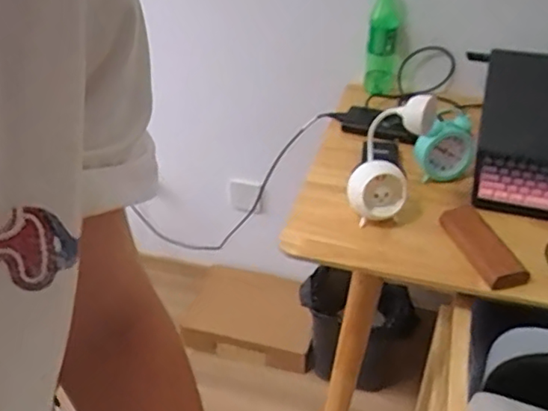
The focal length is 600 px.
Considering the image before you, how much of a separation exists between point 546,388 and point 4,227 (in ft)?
2.401

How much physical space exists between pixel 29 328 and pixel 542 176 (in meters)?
0.962

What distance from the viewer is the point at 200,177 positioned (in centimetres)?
175.3

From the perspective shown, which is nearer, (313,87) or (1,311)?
(1,311)

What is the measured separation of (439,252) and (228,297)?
0.957 m

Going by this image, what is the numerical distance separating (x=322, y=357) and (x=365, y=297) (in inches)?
22.81

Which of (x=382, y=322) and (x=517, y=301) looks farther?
(x=382, y=322)

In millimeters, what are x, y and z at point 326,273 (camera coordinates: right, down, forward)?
(144, 186, 1644)

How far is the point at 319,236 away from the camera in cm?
95.5

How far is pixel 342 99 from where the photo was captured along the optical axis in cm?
138.9

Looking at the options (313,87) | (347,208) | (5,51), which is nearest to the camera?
(5,51)

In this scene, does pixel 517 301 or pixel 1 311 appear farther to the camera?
pixel 517 301

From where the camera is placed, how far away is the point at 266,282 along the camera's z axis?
175.2 cm

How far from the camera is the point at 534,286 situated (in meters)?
0.889

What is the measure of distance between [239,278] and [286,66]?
0.665m

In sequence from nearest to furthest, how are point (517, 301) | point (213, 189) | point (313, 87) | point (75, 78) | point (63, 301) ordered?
point (75, 78) < point (63, 301) < point (517, 301) < point (313, 87) < point (213, 189)

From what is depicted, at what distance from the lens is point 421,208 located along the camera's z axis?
1.003m

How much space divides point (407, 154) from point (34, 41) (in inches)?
37.92

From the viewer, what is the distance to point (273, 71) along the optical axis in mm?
1492

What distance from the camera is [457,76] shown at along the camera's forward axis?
1.268 meters

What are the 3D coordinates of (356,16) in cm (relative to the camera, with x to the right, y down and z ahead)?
(17.5, -39.9, 125.6)

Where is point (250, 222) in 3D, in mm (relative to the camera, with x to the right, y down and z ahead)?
(-67, 47, 1685)

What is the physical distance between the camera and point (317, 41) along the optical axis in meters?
1.359
